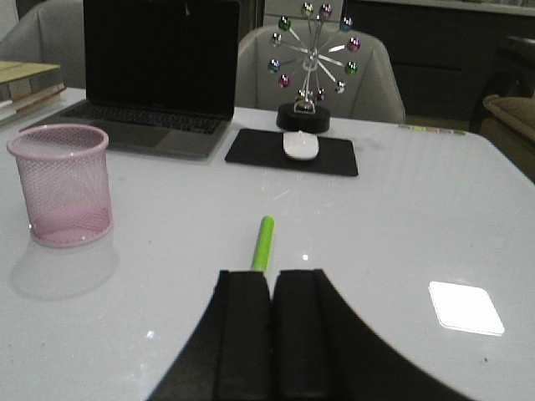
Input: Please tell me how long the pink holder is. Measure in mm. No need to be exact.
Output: 128
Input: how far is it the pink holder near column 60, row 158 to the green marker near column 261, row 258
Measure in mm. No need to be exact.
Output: 207
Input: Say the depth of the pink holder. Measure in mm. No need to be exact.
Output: 374
